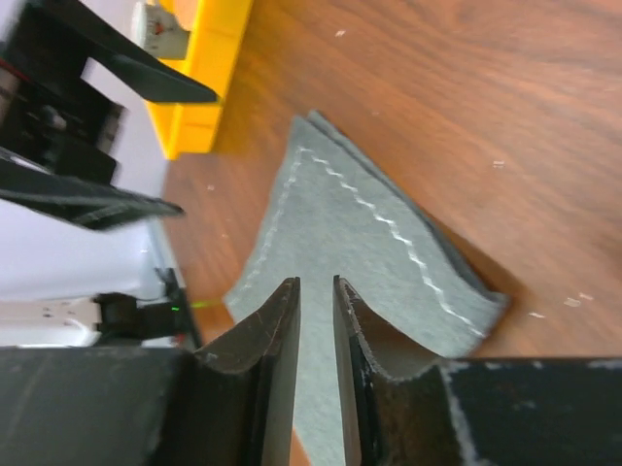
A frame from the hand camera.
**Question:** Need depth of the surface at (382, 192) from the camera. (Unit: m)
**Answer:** The surface at (382, 192) sits about 0.285 meters away.

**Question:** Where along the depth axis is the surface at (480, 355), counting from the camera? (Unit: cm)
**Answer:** I'd estimate 23.0 centimeters.

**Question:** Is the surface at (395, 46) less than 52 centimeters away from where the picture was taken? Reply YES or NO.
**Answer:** YES.

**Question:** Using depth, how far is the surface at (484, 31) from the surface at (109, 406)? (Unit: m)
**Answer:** roughly 0.260 meters

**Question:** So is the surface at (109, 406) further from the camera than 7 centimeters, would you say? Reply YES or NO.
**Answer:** NO.

